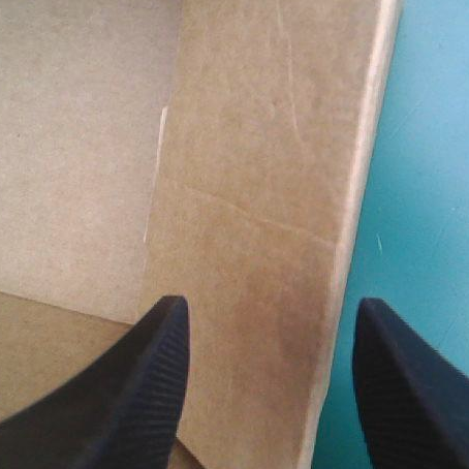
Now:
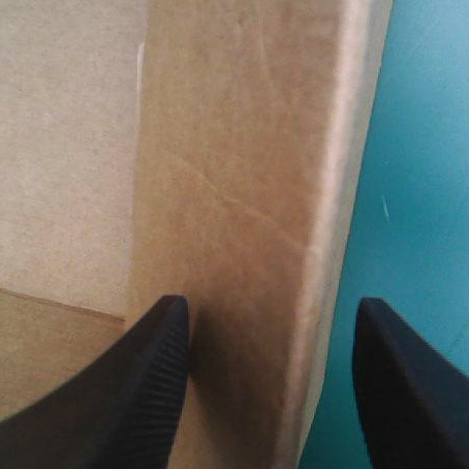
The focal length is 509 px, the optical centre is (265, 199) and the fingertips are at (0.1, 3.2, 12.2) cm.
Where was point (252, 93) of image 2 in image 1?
[286, 150]
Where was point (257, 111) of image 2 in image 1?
[290, 161]
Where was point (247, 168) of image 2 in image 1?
[280, 199]
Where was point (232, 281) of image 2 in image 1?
[269, 275]
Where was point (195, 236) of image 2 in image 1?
[227, 249]
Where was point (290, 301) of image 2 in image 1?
[323, 279]
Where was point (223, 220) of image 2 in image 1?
[257, 235]
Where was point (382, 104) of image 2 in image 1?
[376, 164]
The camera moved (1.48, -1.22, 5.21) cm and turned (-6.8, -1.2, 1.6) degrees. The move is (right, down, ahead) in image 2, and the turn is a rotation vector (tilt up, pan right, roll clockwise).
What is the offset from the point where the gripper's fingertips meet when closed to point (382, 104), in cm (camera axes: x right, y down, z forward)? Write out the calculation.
In image 1: (376, 164)
Lens distortion: small
Without the rotation = (376, 164) rotated by (6.8, 1.2, -1.6) degrees = (387, 99)
Shift in x = 387 - 382 = 5 px, too small to triangulate
Depth ≈ 17.8 cm
Right of the camera = (x - centre x) * depth / focal length = (382 - 265) * 17.8 / 509 = 4.1 cm
Down from the camera = (y - centre y) * depth / focal length = (104 - 199) * 17.8 / 509 = -3.3 cm
From the fingertips = (right, down, depth) - fingertips = (4.1, -3.3, 17.8) - (0.1, 3.2, 12.2) = (4.0, -6.5, 5.6) cm
Is that point where the fingertips would close? no
